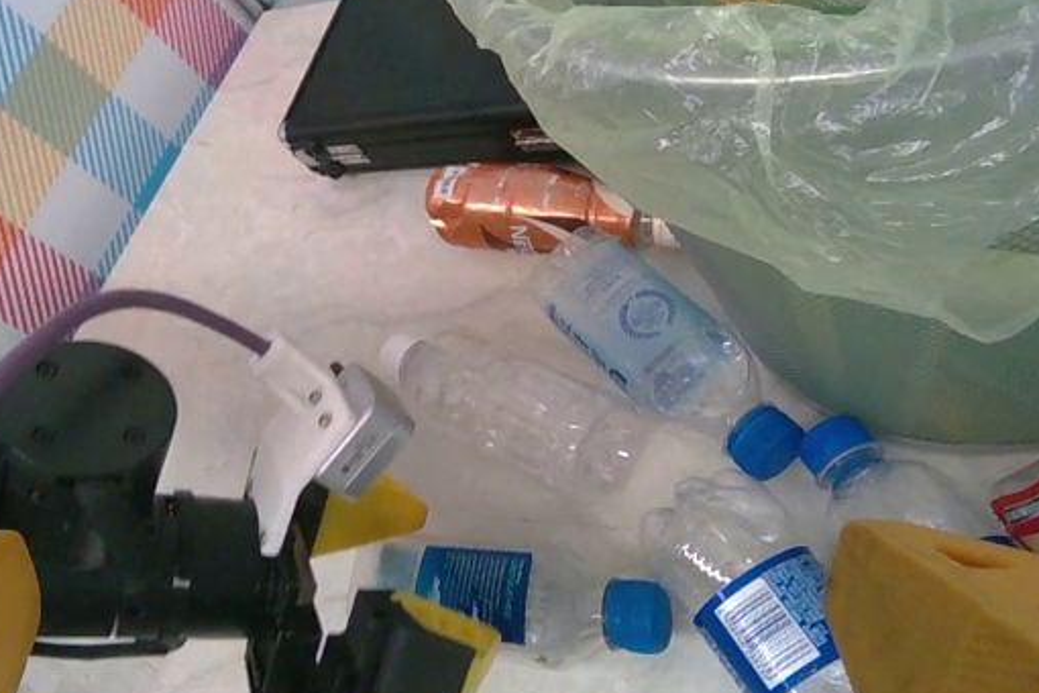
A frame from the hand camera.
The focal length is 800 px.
Q1. Given a 0.9 inches finger opening, is the blue-capped bottle seen at x=650, y=337 too wide? True or false?
A1. True

Q2. left or right: which way does the blue-capped bottle seen at x=650, y=337 go to reach the white cap seen at x=396, y=347?
A2. left

Q3. Is the bin liner seen at x=736, y=51 farther from the camera or closer to it than the white cap seen at x=396, y=347?
A3. closer

Q4. in the frame, does the white cap seen at x=396, y=347 sit left or right of the bin liner seen at x=736, y=51?
A4. left

Q5. In screen terms, is the bin liner seen at x=736, y=51 up or down from the white cap seen at x=396, y=347?
A5. up

Q6. Image-space vertical direction of the blue-capped bottle seen at x=650, y=337 relative to the bin liner seen at x=736, y=51: up or down?
A6. down

Q7. Is the blue-capped bottle seen at x=650, y=337 a place that the bin liner seen at x=736, y=51 reaches by moving closer to the camera or farther from the camera?
A7. farther

